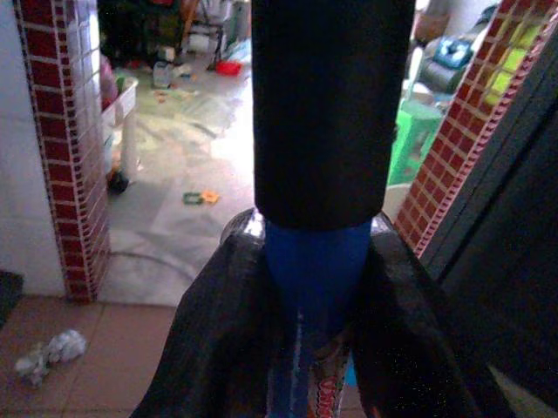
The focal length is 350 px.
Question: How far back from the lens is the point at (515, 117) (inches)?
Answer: Approximately 29.9 in.

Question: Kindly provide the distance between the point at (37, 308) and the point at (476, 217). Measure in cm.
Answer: About 113.0 cm, straight-line.

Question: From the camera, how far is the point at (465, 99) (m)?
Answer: Depth: 0.882 m.

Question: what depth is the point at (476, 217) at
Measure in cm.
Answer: About 90.1 cm.

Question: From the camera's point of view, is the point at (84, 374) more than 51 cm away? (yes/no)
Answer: yes

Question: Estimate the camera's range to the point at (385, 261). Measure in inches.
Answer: 2.7 in, roughly.

